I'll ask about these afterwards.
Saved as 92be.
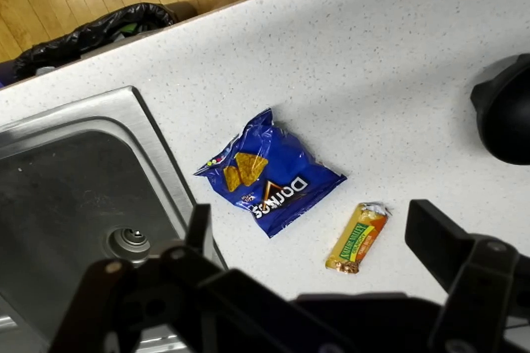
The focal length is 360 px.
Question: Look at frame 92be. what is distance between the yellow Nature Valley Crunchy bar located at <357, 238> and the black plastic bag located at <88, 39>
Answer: 70.8 cm

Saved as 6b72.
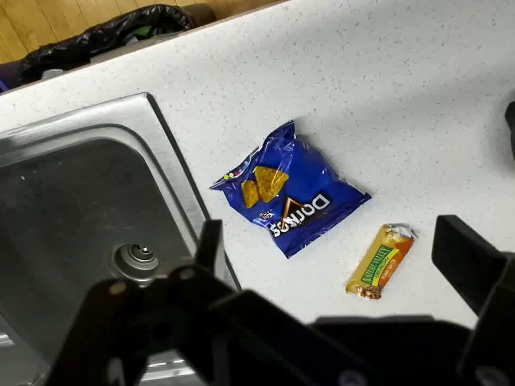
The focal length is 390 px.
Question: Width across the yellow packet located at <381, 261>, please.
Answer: 4.4 cm

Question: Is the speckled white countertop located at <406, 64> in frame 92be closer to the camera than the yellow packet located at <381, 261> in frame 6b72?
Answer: Yes

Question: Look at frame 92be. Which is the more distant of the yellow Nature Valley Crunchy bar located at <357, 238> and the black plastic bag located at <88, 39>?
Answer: The black plastic bag

